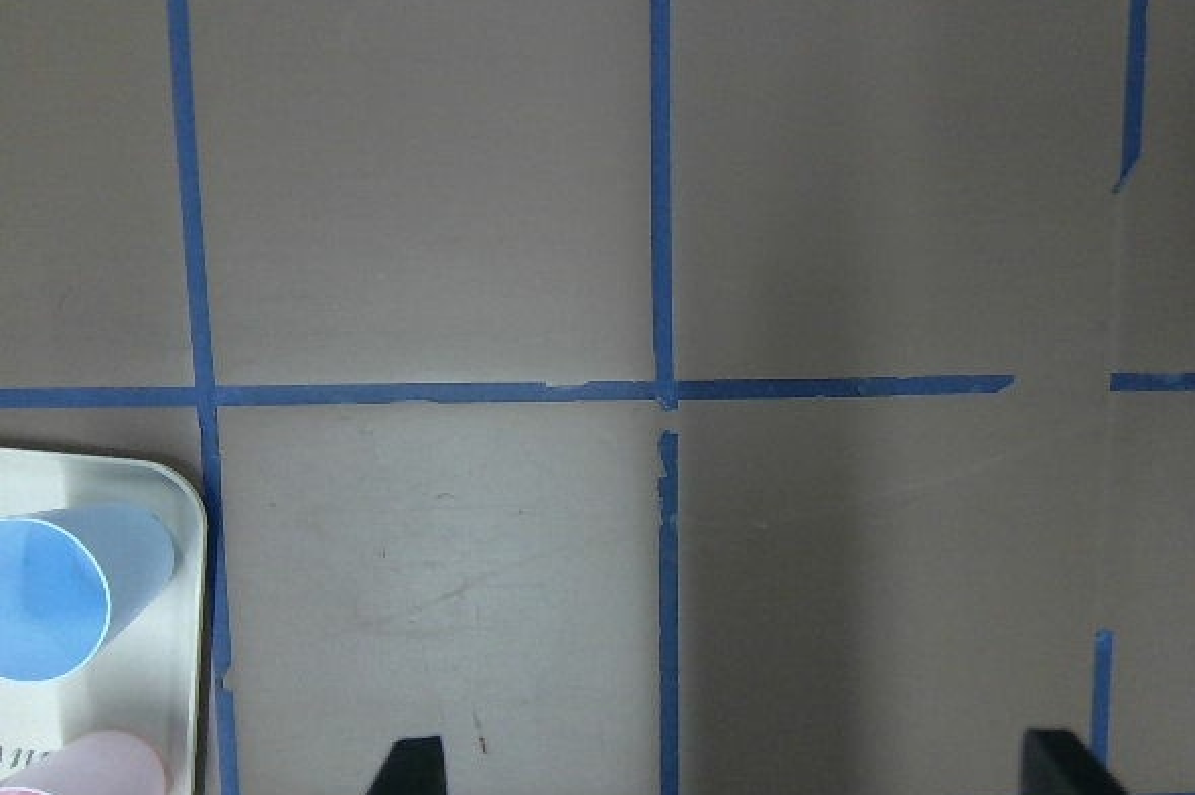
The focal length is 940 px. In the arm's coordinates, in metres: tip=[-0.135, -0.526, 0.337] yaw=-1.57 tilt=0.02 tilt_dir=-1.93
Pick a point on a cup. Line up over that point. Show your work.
Cup: pixel (69, 599)
Spot straight below the gripper: (664, 449)
Gap right in the image ≈ -0.304 m
Gap up in the image ≈ -0.071 m
Image right, in the arm's axes = (cos(yaw), sin(yaw)) = (cos(-1.57), sin(-1.57)) = (0.001, -1.000)
Image up, in the arm's axes = (-sin(yaw), cos(yaw)) = (1.000, 0.001)
Move = gap right · image right + gap up · image up = -0.304 · (0.001, -1.000) + (-0.071) · (1.000, 0.001) = (-0.071, 0.304) m
New position = tip + move = (-0.135, -0.526) + (-0.071, 0.304) = (-0.206, -0.222) m
Distance to move = √((-0.071)² + 0.304²) = 0.312 m
Already lined up (within 0.02 m)? 0.312 ≥ 0.02, so no
